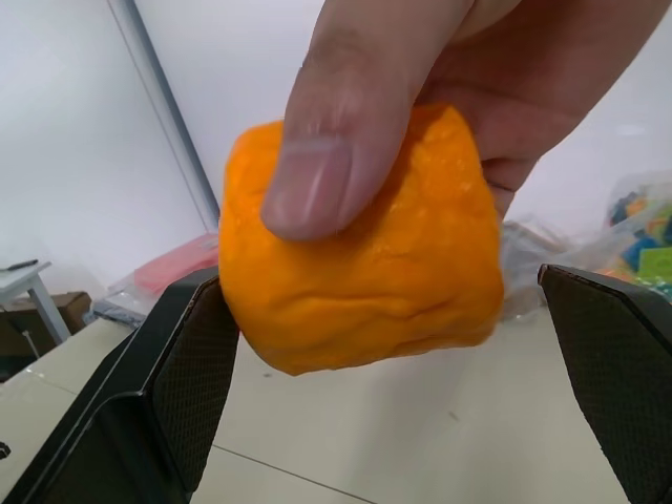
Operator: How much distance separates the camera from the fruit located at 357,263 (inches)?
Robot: 3.0
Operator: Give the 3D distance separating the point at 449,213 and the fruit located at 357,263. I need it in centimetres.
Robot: 2.0
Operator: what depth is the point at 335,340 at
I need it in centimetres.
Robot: 8.1
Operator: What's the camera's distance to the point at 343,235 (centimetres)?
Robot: 7.7
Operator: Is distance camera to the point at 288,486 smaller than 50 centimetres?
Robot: Yes
